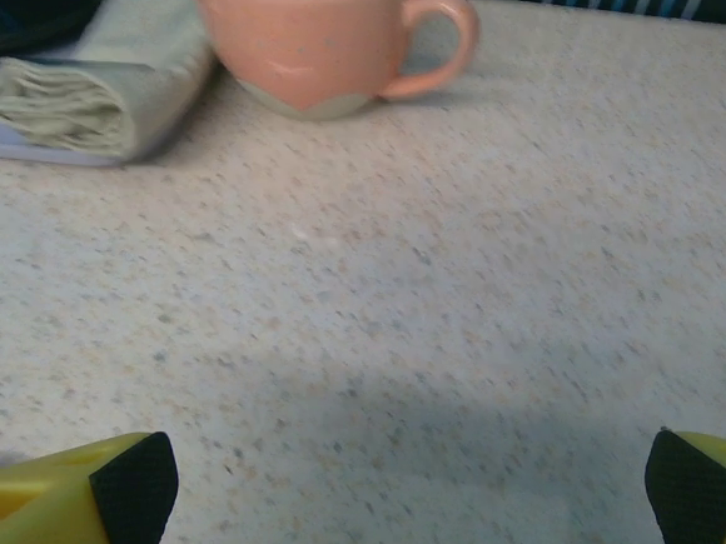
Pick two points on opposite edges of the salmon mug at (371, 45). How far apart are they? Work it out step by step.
Actual size ≈ 12.8 cm
Endpoints: (213, 45), (476, 45)
Apparent size = 476 - 213 = 263 px
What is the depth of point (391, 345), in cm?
19.0
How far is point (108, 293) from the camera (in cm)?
19.9
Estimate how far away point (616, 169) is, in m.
0.262
